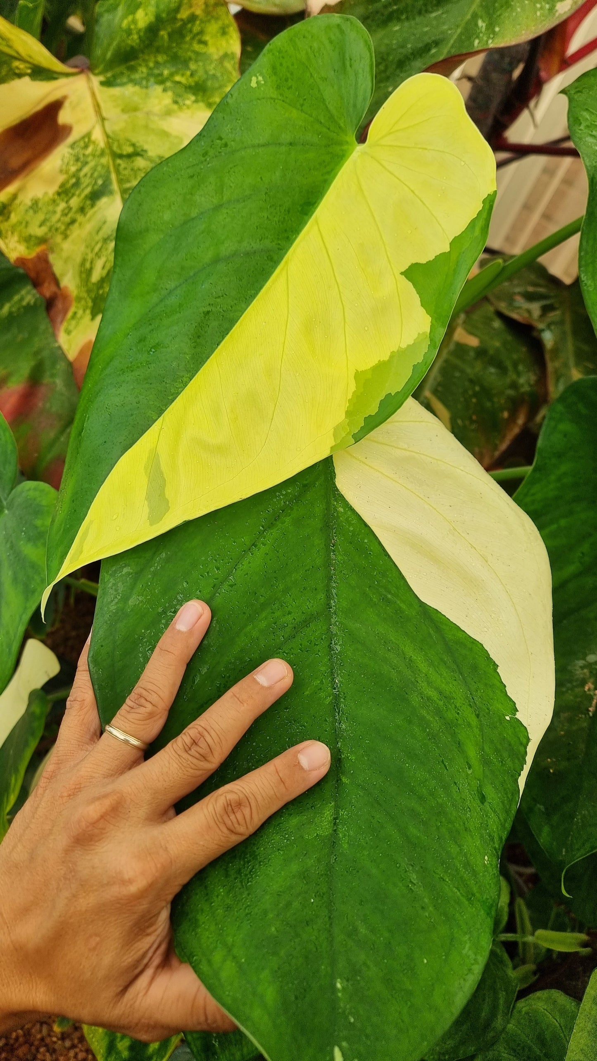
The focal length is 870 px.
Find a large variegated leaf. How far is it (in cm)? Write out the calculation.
Pixel: (274, 292)
Endpoints: (53, 576), (422, 75)
Span in pixels = √((422 − 53)² + (576 − 75)²) = 622 px
Real span ≈ 24.0 cm
Depth = focal length × real span / span in pixels = 870 × 24.0 / 622 = 33.6 cm
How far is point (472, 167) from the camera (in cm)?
33.3
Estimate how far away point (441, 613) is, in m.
0.358
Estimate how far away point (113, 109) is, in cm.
45.9
